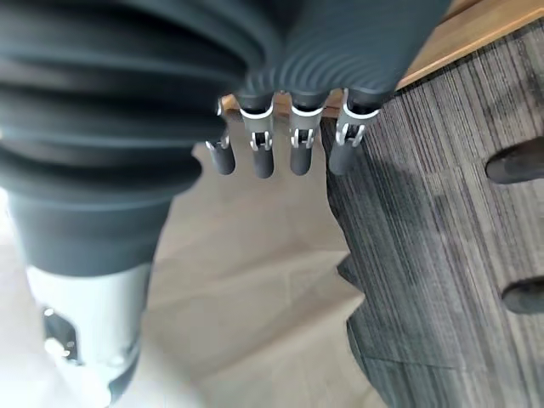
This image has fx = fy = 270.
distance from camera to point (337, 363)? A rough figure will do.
approximately 45 centimeters
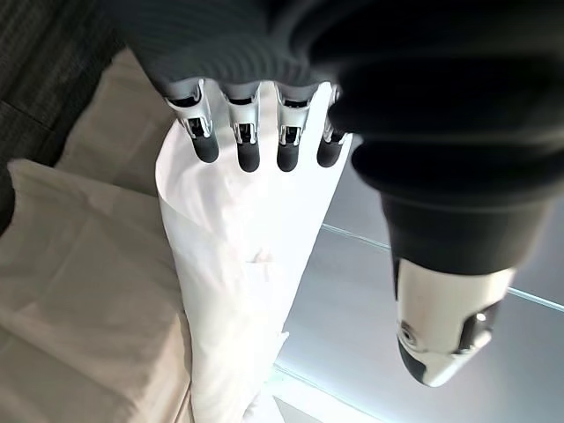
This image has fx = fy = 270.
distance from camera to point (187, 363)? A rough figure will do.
approximately 43 centimeters
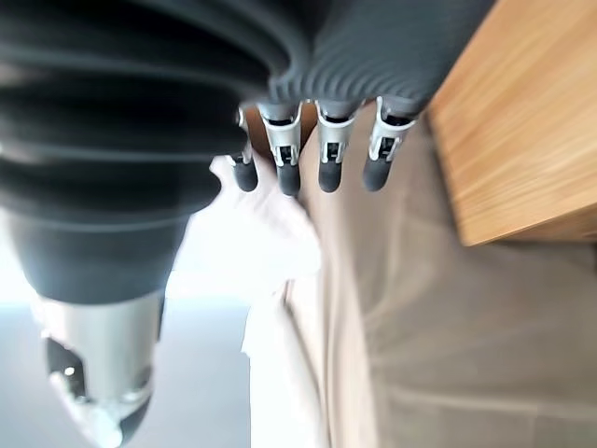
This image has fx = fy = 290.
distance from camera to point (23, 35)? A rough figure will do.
approximately 4 centimeters
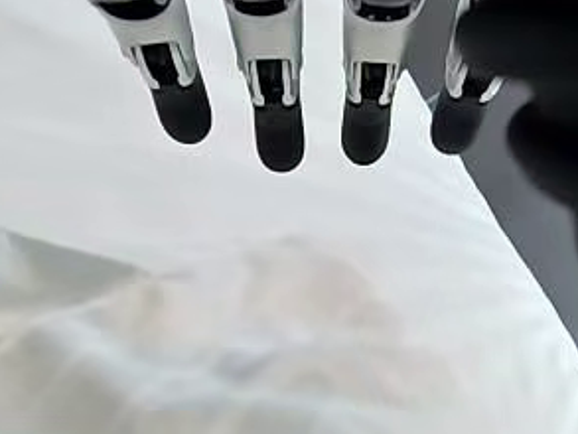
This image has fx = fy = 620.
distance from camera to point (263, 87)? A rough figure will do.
approximately 17 centimeters
